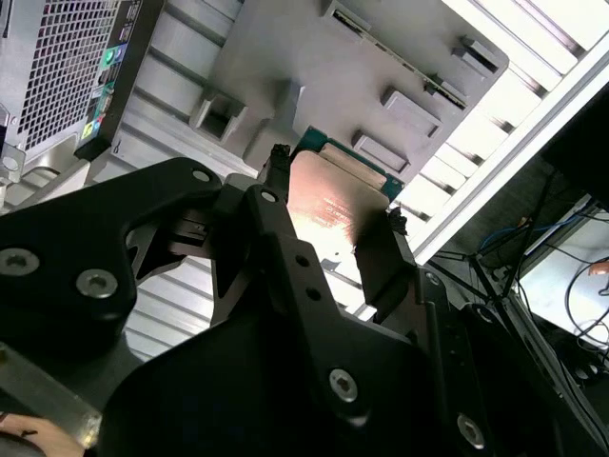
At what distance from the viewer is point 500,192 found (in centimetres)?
134.2

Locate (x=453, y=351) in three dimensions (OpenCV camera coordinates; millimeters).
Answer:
(34, 28, 85)

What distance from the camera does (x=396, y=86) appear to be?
33.6cm

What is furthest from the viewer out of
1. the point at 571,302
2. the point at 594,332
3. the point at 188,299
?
the point at 594,332

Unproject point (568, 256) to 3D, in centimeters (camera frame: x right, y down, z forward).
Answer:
(92.2, 10.3, 129.6)

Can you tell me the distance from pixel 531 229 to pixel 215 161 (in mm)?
1161

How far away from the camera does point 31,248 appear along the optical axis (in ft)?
0.209

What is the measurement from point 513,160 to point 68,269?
0.410 meters

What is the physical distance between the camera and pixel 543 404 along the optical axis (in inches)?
3.38

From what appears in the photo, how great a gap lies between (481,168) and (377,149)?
11.6cm

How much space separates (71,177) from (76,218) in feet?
0.913

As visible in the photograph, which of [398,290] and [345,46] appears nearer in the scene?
[398,290]

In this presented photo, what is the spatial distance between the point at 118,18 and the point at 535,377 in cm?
32.6

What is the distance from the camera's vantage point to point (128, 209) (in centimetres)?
8.2

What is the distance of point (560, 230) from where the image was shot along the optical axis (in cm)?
126.4

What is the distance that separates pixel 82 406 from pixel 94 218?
0.035 m

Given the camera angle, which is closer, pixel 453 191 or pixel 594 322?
pixel 453 191

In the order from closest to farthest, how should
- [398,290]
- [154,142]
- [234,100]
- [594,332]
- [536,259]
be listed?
[398,290] → [234,100] → [154,142] → [536,259] → [594,332]

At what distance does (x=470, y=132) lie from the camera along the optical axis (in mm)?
364

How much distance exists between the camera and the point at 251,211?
0.324 ft

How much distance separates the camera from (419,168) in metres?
0.378

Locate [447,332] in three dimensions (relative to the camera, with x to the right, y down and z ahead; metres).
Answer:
(0.035, 0.026, 0.091)

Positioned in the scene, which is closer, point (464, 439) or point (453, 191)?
point (464, 439)
